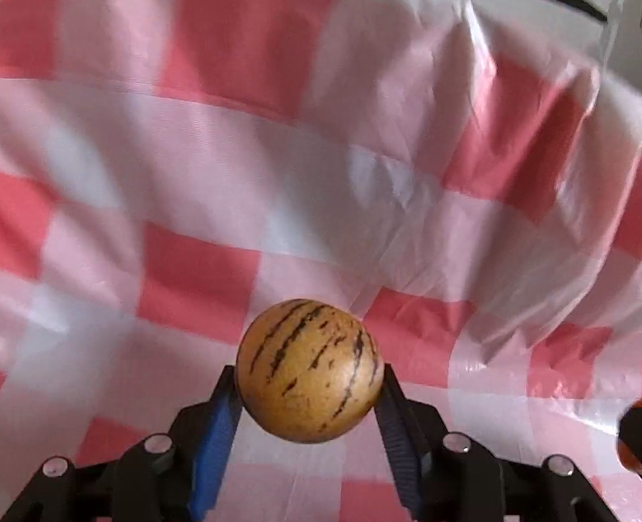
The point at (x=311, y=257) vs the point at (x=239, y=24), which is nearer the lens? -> the point at (x=239, y=24)
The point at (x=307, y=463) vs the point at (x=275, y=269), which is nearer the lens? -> the point at (x=307, y=463)
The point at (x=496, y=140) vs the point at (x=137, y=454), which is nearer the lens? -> the point at (x=137, y=454)
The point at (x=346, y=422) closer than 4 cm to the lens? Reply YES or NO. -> NO
